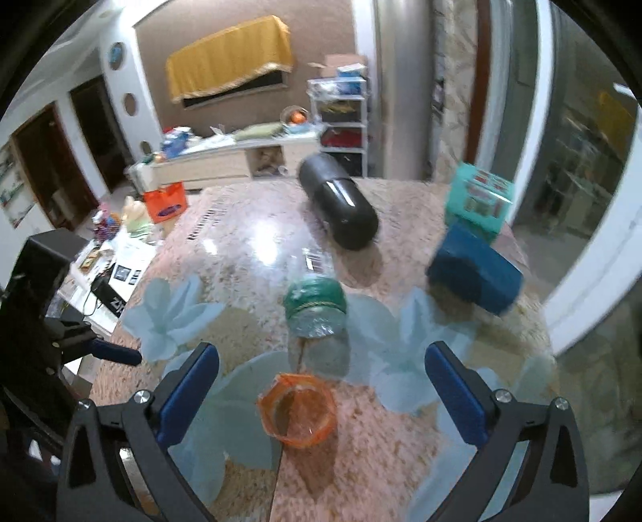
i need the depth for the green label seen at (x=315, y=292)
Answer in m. Approximately 0.231 meters.
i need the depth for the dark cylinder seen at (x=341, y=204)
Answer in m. Approximately 0.314 meters.
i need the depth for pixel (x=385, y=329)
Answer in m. Approximately 0.269 meters.
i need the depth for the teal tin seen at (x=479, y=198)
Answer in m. Approximately 0.279 meters.
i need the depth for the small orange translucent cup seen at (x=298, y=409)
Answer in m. Approximately 0.221 meters.
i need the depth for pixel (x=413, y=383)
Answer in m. Approximately 0.225 meters.
